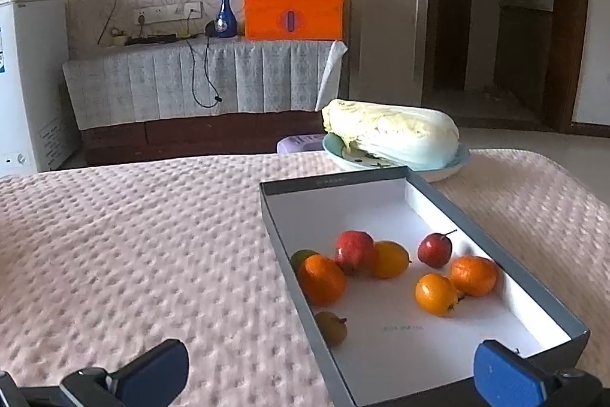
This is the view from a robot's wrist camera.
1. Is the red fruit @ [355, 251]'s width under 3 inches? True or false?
True
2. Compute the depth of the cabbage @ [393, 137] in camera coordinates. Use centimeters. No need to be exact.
58 centimeters
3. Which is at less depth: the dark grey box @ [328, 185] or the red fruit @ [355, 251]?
The red fruit
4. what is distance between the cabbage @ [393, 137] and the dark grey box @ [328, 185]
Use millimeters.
141 millimeters
